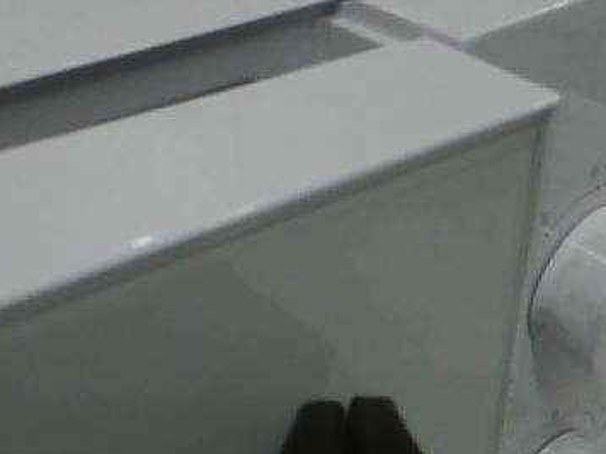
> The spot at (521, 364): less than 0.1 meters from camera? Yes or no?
no
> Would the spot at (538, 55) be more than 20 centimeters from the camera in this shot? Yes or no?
no
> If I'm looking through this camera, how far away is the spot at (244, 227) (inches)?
about 4.1 inches
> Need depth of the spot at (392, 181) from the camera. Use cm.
about 11.8 centimeters
